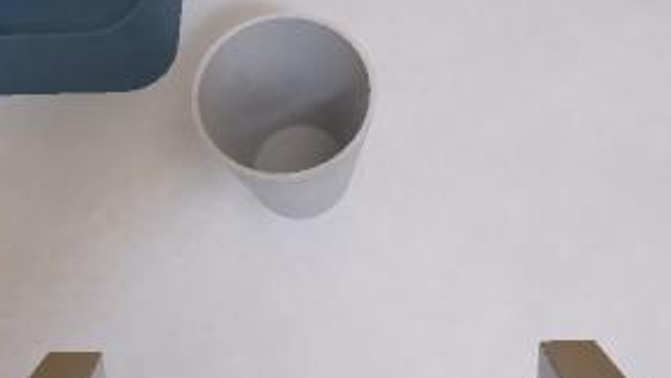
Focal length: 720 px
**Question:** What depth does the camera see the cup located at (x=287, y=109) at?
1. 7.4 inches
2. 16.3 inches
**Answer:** 2

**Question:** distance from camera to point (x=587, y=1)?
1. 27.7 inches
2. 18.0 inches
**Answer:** 2

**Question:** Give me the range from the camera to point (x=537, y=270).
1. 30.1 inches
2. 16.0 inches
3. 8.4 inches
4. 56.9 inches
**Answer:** 2

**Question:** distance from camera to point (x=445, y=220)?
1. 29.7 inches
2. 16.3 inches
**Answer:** 2

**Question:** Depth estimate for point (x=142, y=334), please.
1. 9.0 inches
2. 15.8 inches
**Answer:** 2

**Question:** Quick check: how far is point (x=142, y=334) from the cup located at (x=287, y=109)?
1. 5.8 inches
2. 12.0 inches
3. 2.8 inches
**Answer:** 1

